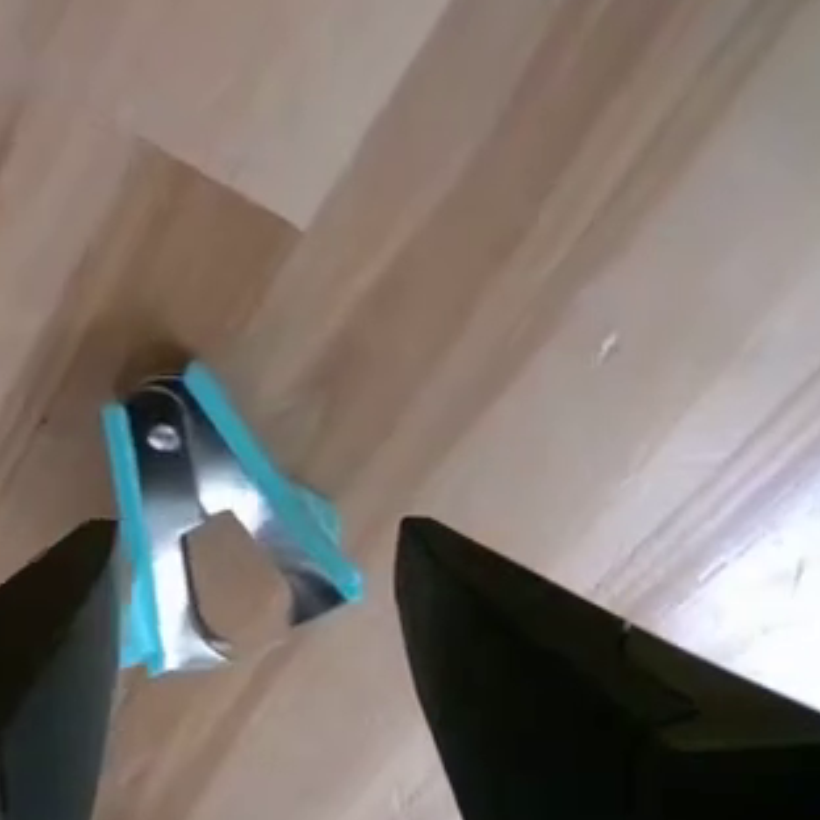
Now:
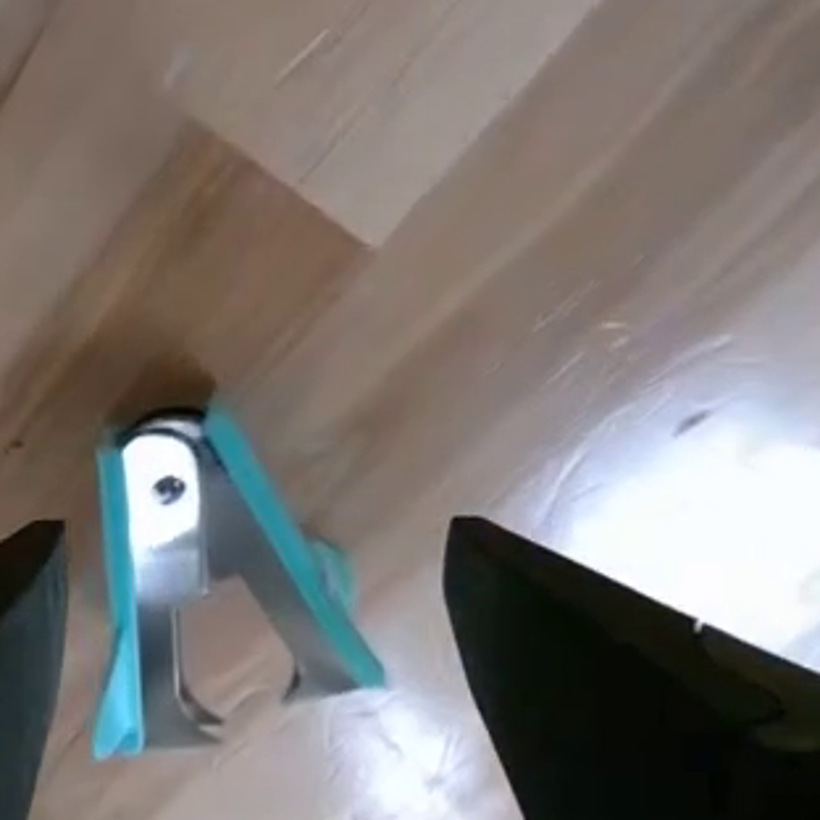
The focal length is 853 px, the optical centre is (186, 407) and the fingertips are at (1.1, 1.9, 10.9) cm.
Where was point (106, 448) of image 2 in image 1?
[110, 409]
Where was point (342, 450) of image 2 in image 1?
[310, 407]
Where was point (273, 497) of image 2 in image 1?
[259, 451]
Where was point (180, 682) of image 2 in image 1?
[192, 605]
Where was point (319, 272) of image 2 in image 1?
[260, 252]
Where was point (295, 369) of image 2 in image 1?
[255, 337]
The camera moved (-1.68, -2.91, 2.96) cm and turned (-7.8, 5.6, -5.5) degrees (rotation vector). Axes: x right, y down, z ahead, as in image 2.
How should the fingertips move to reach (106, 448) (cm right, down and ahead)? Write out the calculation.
Same point in image 1: (110, 409)
Lens distortion: small
Without the rotation = (110, 409) rotated by (7.8, -5.6, 5.5) degrees = (30, 280)
Disparity in y = 280 - 448 = -168 px
Pixels from centre = 280 - 407 = -127 px
Depth = (focal length × move down - pixels from centre × move ahead) / disparity = (853 × (-2.91) - (-127) × 2.96) / (-168) = (-2482.23 - (-375.92)) / (-168) = -2106.31 / (-168) = 12.5 cm
Right of the camera = (x - centre x) × depth / focal length = (106 - 186) × 12.5 / 853 = -1.2 cm
Down from the camera = (y - centre y) × depth / focal length = (448 - 407) × 12.5 / 853 = 0.6 cm
Offset = (right, down, depth) - fingertips = (-1.2, 0.6, 12.5) - (1.1, 1.9, 10.9) = (-2.3, -1.3, 1.6) cm
Would the fingertips close on that exact spot? no
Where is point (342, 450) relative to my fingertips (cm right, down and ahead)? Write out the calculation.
Same point in image 1: (310, 407)
Lens distortion: small
Without the rotation = (310, 407) rotated by (7.8, -5.6, 5.5) degrees = (231, 299)
Disparity in y = 299 - 450 = -151 px
Pixels from centre = 299 - 407 = -108 px
Depth = (focal length × move down - pixels from centre × move ahead) / disparity = (853 × (-2.91) - (-108) × 2.96) / (-151) = (-2482.23 - (-319.68)) / (-151) = -2162.55 / (-151) = 14.3 cm
Right of the camera = (x - centre x) × depth / focal length = (342 - 186) × 14.3 / 853 = 2.6 cm
Down from the camera = (y - centre y) × depth / focal length = (450 - 407) × 14.3 / 853 = 0.7 cm
Offset = (right, down, depth) - fingertips = (2.6, 0.7, 14.3) - (1.1, 1.9, 10.9) = (1.5, -1.2, 3.4) cm
Would the fingertips close on that exact spot? no
